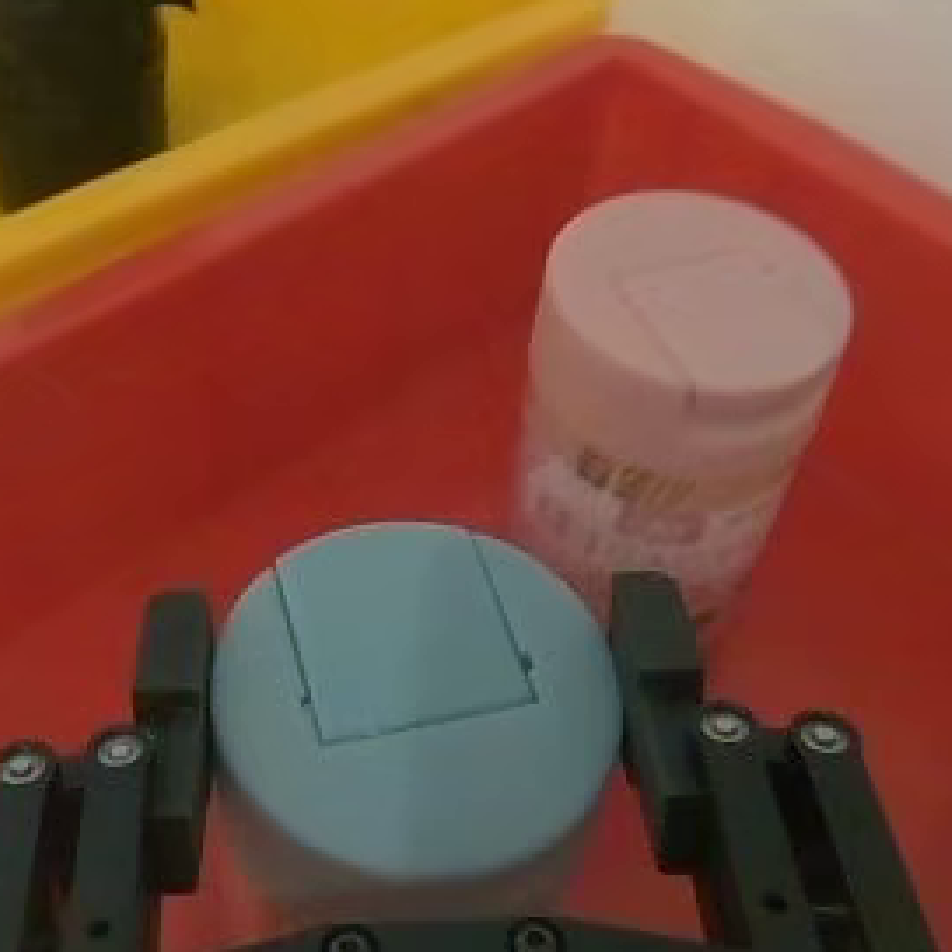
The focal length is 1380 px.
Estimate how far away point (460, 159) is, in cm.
27.8
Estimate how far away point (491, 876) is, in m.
0.154
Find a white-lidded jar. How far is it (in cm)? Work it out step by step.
Pixel: (691, 334)
Endpoints: (535, 380), (809, 435)
Span in pixels = √((809 − 535)² + (435 − 380)²) = 279 px
Actual span ≈ 4.4 cm
Distance = focal length × actual span ÷ span in pixels = 1380 × 4.4 ÷ 279 = 21.8 cm
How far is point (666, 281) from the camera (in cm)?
22.2
